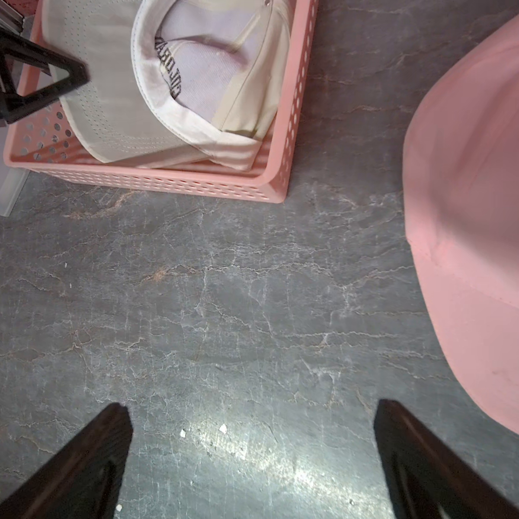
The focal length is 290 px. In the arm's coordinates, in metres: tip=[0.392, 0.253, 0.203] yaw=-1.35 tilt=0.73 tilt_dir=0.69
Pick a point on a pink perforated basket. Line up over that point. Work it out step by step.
Pink perforated basket: at (44, 148)
Going straight down, the gripper lands at: (327, 349)
Offset right in the image ≈ -0.332 m
Offset up in the image ≈ 0.219 m
Image right, in the arm's axes = (cos(yaw), sin(yaw)) = (cos(-1.35), sin(-1.35)) = (0.219, -0.976)
Image up, in the arm's axes = (-sin(yaw), cos(yaw)) = (0.976, 0.219)
Move = offset right × image right + offset up × image up = -0.332 × (0.219, -0.976) + 0.219 × (0.976, 0.219) = (0.141, 0.372) m
Target = tip + move = (0.392, 0.253) + (0.141, 0.372) = (0.533, 0.625) m
Distance to move = √(0.141² + 0.372²) = 0.398 m
Already lined up (within 0.02 m)? 0.398 ≥ 0.02, so no
